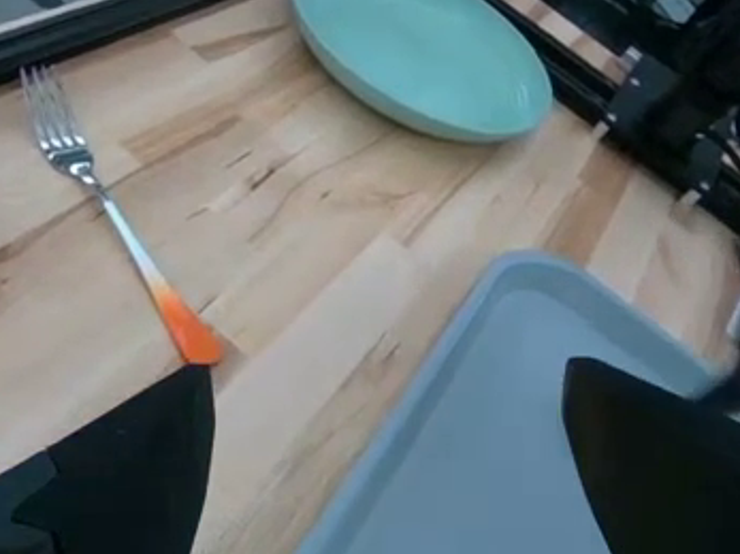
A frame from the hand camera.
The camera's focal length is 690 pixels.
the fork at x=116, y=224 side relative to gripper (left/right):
Left
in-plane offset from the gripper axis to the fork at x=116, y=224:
Left: 128 millimetres, then down: 52 millimetres
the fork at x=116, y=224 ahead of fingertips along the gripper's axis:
275 millimetres
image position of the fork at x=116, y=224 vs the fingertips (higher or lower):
Higher
